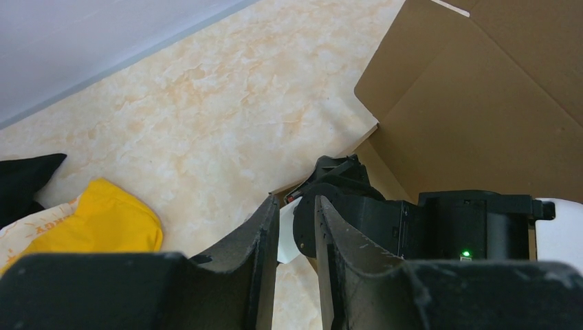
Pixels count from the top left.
Which is the far one, the white-and-yellow cloth at (103, 223) or pixel (562, 105)?
Answer:
white-and-yellow cloth at (103, 223)
Let me know how far beyond pixel (337, 302) pixel (398, 102) sits along the viewing direction. I need it in centimeters.
Answer:
29.9
Compute the norm of the vector from pixel (337, 302) to the white-and-yellow cloth at (103, 223). I need it in centimeters.
Answer:
45.8
Camera-to-pixel (398, 188) range? I need it in centimeters.
Answer:
45.2
Figure out whether pixel (496, 181) or pixel (78, 93) is nearer the camera.
Answer:
pixel (496, 181)
Pixel (78, 93) and pixel (562, 105): distance? I need it in centimeters.
Answer:
66.6
Quick check: how far is pixel (398, 102) from pixel (321, 102)? I need it in centimeters.
Answer:
15.6
